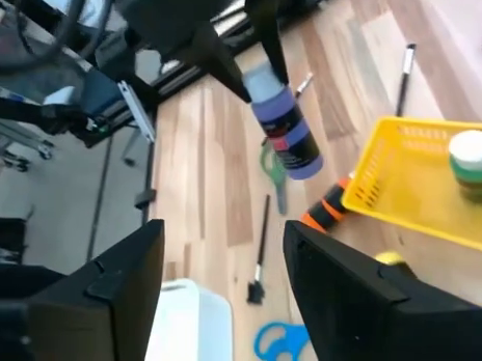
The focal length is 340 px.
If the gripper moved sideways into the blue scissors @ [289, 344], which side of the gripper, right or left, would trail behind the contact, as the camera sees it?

Left.

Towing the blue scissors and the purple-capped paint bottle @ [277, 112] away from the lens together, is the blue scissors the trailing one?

No.

